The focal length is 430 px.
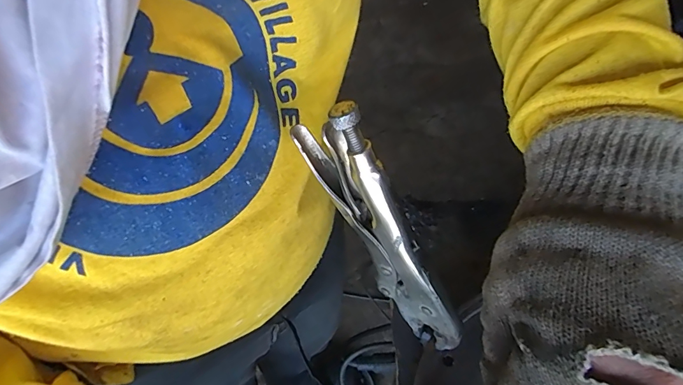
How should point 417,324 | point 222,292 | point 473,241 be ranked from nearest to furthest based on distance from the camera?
point 222,292 → point 417,324 → point 473,241

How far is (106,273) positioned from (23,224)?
44mm

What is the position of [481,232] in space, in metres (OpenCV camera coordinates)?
(0.113, 0.032, 0.345)

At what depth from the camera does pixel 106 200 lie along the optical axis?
19.8cm

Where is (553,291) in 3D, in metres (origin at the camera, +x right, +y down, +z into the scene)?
(0.074, 0.035, 0.149)

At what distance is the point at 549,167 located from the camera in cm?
18.0

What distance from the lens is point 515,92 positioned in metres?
0.22

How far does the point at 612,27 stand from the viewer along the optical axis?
0.18 metres

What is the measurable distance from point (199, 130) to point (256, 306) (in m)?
0.13

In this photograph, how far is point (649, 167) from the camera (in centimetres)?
16.2

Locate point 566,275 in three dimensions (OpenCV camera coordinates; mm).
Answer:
(79, 29, 149)

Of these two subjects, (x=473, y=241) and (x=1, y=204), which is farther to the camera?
(x=473, y=241)

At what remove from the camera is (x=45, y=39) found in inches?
5.00

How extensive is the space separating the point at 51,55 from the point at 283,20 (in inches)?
4.20

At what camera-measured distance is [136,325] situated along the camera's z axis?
246 mm

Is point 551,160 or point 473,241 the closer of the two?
point 551,160

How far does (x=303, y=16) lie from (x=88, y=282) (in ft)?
0.56

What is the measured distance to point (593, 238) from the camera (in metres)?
0.15

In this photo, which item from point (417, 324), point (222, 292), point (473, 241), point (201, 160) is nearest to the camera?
point (201, 160)

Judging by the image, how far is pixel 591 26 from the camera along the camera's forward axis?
0.18 meters

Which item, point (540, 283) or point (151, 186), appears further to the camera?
point (151, 186)

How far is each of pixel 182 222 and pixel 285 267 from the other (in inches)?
3.51

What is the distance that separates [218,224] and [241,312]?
0.250ft
